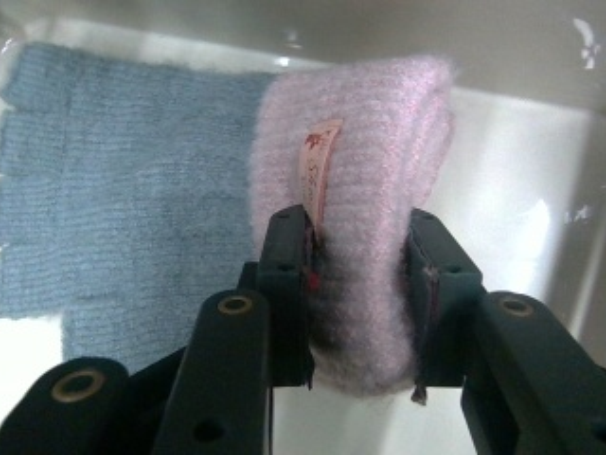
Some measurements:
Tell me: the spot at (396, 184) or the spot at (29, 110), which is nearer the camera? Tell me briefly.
Looks like the spot at (396, 184).

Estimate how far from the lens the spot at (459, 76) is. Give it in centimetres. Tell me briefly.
Somewhere near 13.0 centimetres.

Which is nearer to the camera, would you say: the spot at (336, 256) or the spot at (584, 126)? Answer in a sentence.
The spot at (336, 256) is closer.

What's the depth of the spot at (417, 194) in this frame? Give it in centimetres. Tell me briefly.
Close to 10.5 centimetres.

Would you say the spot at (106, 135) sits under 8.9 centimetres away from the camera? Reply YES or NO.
NO

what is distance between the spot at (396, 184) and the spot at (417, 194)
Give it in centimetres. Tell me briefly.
approx 1.8 centimetres

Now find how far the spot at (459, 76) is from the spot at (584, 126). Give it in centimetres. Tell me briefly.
Roughly 4.1 centimetres.

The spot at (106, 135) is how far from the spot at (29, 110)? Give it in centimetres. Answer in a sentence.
That's roughly 2.7 centimetres.

